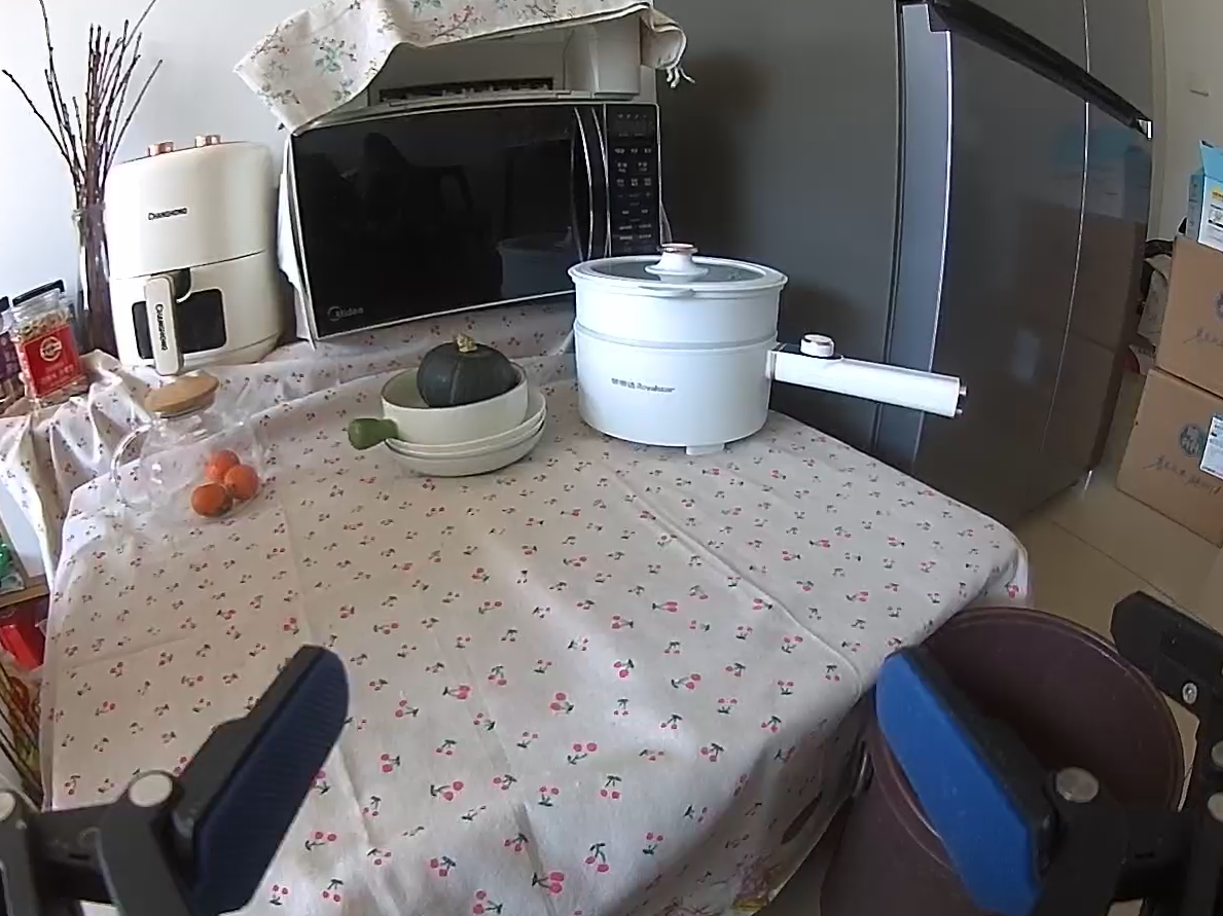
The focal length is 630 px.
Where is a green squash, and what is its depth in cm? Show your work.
Pixel: (458, 373)
Edges: (416, 387), (505, 357)
Apparent size = √((505 − 416)² + (387 − 357)²) = 94 px
Physical size ≈ 9.4 cm
Depth = focal length × physical size / apparent size = 630 × 9.4 / 94 = 63.0 cm
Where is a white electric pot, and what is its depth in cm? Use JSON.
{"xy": [680, 355], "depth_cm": 59.5}
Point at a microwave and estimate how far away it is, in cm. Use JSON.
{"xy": [434, 206], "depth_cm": 64.6}
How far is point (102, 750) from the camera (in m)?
0.287
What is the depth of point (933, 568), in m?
0.450
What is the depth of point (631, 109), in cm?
68.3
